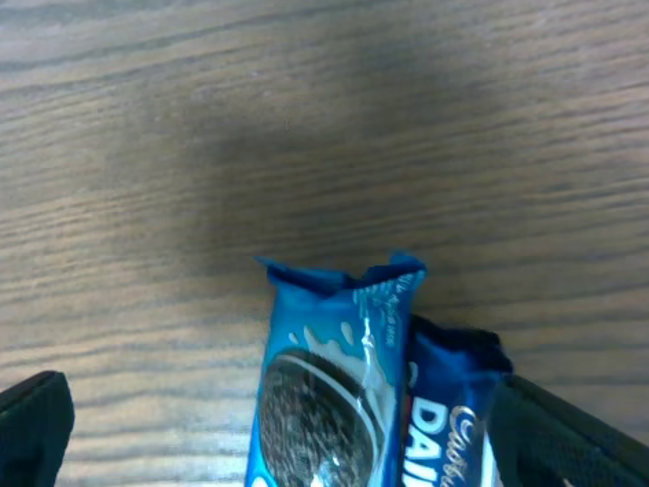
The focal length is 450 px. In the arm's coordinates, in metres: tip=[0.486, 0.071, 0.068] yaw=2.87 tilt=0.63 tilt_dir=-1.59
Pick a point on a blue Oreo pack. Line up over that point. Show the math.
Blue Oreo pack: pixel (326, 438)
Spot straight below the gripper: (294, 375)
Gap right in the image ~ 0.009 m
Gap up in the image ~ -0.016 m
Image right, in the arm's axes = (cos(yaw), sin(yaw)) = (cos(2.87), sin(2.87)) = (-0.963, 0.268)
Image up, in the arm's axes = (-sin(yaw), cos(yaw)) = (-0.268, -0.963)
Move = gap right * image right + gap up * image up = 0.009 * (-0.963, 0.268) + (-0.016) * (-0.268, -0.963) = (-0.004, 0.018) m
Goal = tip + move = (0.486, 0.071) + (-0.004, 0.018) = (0.482, 0.089) m
Distance to move = sqrt((-0.004)**2 + 0.018**2) = 0.018 m
Lined up before moving (within 0.02 m)? 0.018 < 0.02, so yes
